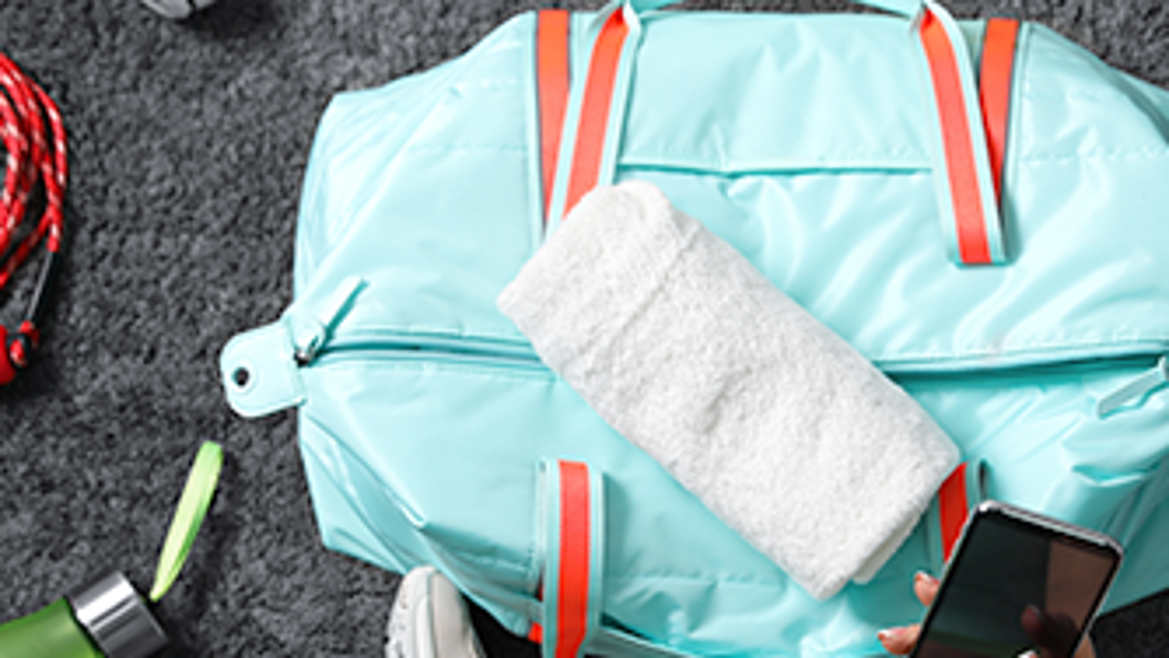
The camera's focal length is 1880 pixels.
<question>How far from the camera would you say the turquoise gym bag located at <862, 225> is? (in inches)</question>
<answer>Roughly 38.1 inches.</answer>
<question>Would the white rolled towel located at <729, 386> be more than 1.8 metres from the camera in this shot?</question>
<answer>No.</answer>
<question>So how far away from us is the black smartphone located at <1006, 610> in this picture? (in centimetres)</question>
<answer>Roughly 83.7 centimetres.</answer>
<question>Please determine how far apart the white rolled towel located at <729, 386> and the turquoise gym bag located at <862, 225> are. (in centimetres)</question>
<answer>Roughly 11.2 centimetres.</answer>
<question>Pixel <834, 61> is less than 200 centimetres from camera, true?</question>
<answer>Yes.</answer>
